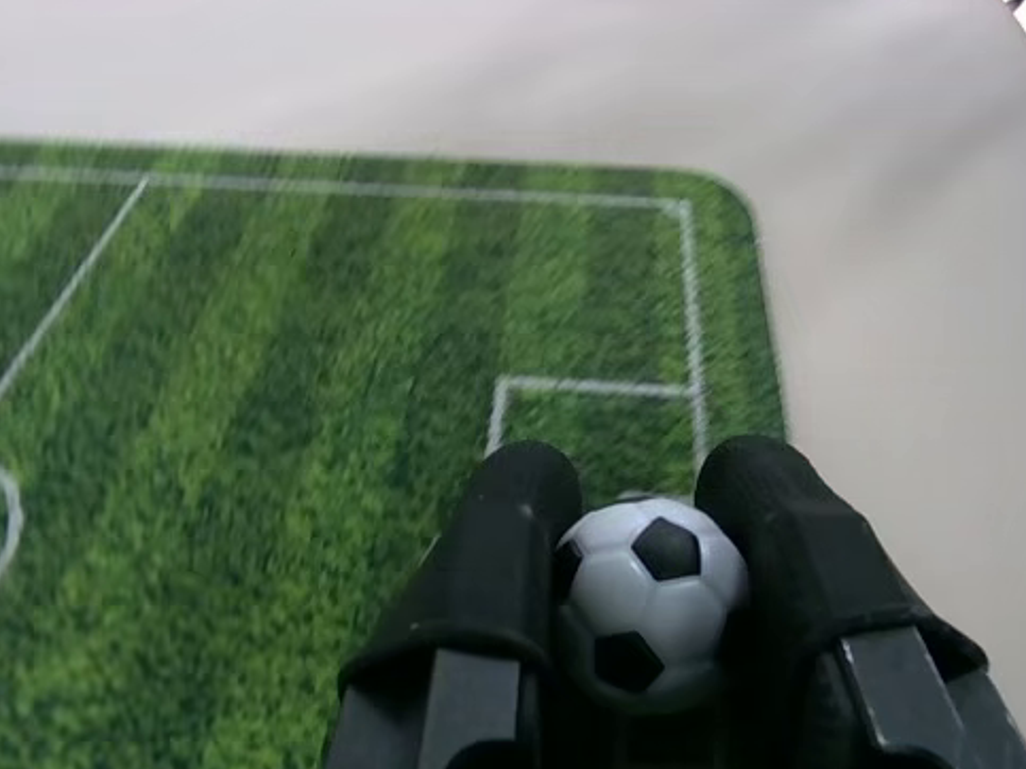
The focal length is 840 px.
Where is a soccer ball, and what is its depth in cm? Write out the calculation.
Pixel: (646, 591)
Opposite edges: (651, 500), (651, 712)
Size in pixels = 712 − 500 = 212 px
Actual size ≈ 2.0 cm
Distance = focal length × actual size / size in pixels = 840 × 2.0 / 212 = 7.9 cm
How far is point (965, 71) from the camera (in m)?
0.220
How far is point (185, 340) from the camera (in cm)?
14.0
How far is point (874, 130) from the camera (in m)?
0.197
